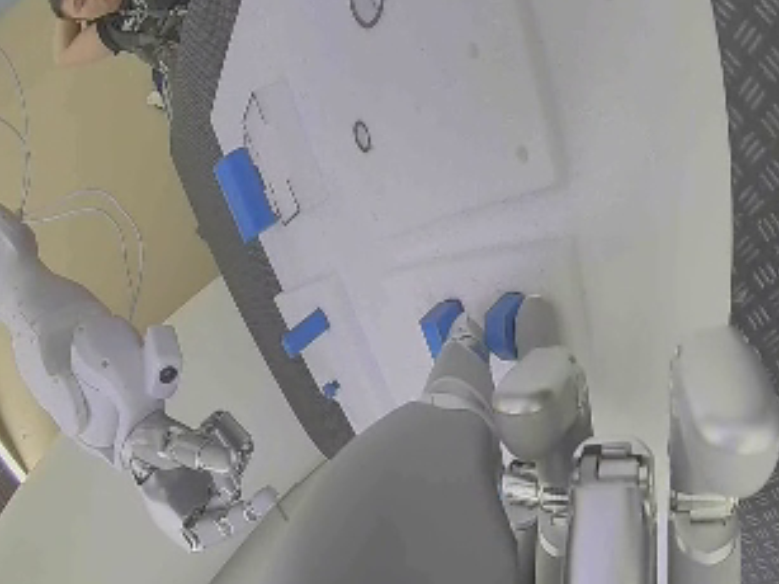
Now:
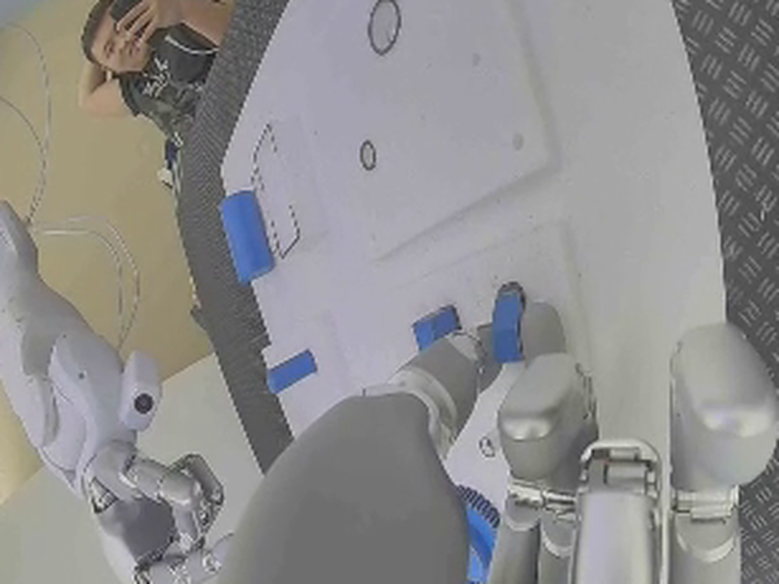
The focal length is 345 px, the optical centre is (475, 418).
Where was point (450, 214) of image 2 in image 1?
[452, 212]
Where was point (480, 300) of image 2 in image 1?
[486, 299]
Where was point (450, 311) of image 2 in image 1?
[456, 304]
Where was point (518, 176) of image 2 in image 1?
[522, 186]
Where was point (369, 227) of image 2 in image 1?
[370, 207]
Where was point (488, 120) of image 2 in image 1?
[489, 121]
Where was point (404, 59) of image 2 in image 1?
[393, 37]
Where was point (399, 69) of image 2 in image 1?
[388, 48]
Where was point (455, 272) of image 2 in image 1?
[459, 266]
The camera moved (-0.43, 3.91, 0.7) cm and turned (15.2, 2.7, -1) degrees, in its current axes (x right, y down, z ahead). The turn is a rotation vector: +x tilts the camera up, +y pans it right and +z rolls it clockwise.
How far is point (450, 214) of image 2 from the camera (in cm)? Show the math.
Match in image 1: (452, 212)
Lens distortion: too large to triangulate
Depth by eye ≈ 13.9 cm
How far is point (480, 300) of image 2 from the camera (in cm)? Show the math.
Match in image 1: (486, 299)
Lens distortion: too large to triangulate
Depth by eye ≈ 14.5 cm
